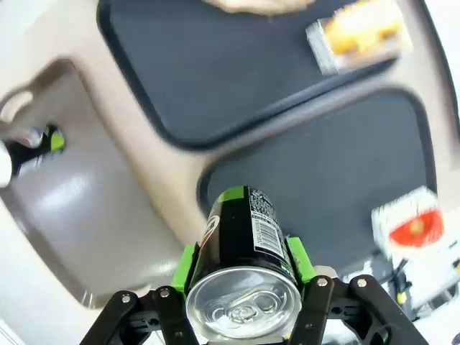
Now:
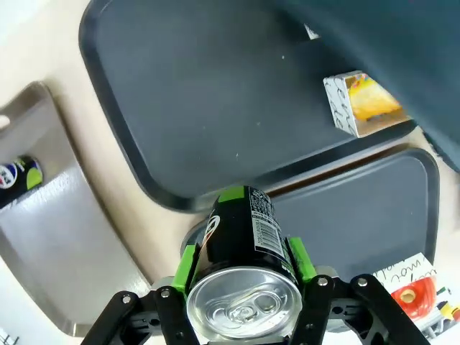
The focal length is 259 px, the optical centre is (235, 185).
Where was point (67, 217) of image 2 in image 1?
[91, 179]
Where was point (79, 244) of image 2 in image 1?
[102, 204]
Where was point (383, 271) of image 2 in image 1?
[389, 204]
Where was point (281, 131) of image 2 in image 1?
[276, 76]
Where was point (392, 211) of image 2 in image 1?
[386, 145]
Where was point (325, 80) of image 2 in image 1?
[306, 29]
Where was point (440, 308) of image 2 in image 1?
[454, 267]
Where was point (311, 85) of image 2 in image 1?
[296, 36]
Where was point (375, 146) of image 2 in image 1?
[360, 84]
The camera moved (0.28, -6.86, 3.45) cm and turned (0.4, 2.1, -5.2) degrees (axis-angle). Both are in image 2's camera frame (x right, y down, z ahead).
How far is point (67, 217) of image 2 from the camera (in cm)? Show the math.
Same point in image 1: (91, 179)
Lens distortion: too large to triangulate
Depth by eye ≈ 29.4 cm
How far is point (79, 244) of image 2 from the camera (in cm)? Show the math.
Same point in image 1: (102, 204)
Lens distortion: too large to triangulate
Depth by eye ≈ 31.0 cm
